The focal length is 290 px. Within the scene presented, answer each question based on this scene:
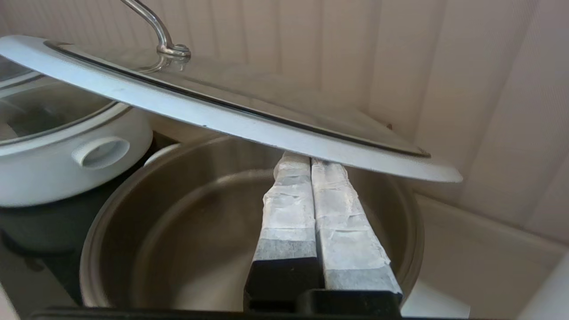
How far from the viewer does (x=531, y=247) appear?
0.334 meters

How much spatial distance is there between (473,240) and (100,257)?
1.379ft

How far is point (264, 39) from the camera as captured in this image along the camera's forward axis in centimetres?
43.6

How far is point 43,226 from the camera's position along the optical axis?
1.367ft

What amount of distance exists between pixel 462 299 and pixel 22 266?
0.530 m

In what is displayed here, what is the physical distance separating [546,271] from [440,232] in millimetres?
112

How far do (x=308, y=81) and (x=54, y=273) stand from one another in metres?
0.421

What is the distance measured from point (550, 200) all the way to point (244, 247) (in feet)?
1.166

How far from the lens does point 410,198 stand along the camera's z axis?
29.5 cm

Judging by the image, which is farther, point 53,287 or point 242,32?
point 242,32

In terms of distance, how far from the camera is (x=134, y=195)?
0.320 meters

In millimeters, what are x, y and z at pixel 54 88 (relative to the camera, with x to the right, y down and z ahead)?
(-473, -150, 579)

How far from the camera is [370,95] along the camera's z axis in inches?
15.04

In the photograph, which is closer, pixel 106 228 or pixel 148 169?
pixel 106 228

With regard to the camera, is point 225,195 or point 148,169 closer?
point 148,169

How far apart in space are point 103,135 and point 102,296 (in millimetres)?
314

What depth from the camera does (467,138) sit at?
1.098ft

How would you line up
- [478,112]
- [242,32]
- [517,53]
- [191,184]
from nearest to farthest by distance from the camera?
[517,53] → [478,112] → [191,184] → [242,32]

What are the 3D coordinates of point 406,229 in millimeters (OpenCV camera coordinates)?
(115, 65, 270)

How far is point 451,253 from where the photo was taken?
1.145 feet

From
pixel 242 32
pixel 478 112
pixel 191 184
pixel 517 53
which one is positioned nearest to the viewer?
pixel 517 53

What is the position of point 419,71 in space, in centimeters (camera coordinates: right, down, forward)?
(15.7, -10.5, 33.1)

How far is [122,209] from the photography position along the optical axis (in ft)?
0.994
